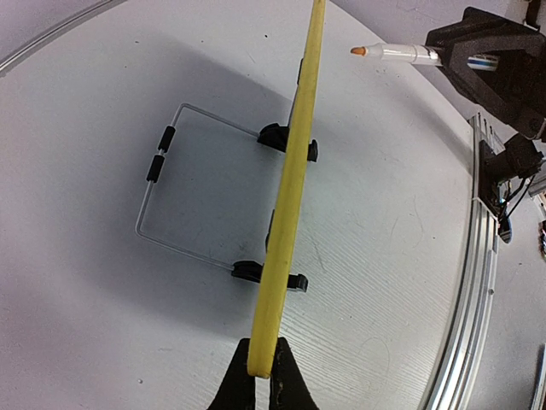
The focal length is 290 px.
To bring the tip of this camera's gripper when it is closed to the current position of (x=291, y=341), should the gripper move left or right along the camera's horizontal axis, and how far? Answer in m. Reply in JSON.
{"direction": "right", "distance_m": 0.025}

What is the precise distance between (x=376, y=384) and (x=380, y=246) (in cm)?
17.2

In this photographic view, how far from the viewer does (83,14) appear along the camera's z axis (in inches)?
12.73

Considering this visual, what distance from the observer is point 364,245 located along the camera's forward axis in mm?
337

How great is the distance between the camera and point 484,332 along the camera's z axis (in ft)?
1.141

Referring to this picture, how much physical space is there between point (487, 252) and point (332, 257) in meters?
0.350

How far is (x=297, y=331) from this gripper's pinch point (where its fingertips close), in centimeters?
19.5

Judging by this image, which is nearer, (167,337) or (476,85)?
(476,85)

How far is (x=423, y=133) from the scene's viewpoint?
0.485 m

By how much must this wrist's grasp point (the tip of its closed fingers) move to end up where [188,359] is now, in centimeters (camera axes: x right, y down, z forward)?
(-6.8, 8.8, 13.0)

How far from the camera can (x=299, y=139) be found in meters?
0.082

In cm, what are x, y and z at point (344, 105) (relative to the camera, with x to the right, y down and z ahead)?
(12.1, -14.6, 42.3)

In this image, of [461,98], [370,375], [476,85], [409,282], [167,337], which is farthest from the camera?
[461,98]

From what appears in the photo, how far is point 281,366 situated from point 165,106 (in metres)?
0.308

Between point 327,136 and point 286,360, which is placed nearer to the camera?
point 286,360

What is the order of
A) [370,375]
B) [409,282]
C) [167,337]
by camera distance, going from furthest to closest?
[409,282], [370,375], [167,337]

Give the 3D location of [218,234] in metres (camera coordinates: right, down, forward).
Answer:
(-0.046, 0.034, 0.279)

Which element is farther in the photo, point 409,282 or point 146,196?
point 409,282

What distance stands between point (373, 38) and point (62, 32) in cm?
61.9

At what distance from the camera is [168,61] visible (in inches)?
13.28

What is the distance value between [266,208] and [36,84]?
326mm

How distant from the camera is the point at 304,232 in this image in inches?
12.37

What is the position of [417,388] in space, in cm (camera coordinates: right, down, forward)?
(19.8, 24.5, 28.7)

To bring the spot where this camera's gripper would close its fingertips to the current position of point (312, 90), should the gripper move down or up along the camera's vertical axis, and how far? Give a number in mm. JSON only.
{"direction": "up", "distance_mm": 88}

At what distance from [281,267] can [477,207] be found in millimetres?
564

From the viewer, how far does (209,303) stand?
250mm

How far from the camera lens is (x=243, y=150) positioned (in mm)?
325
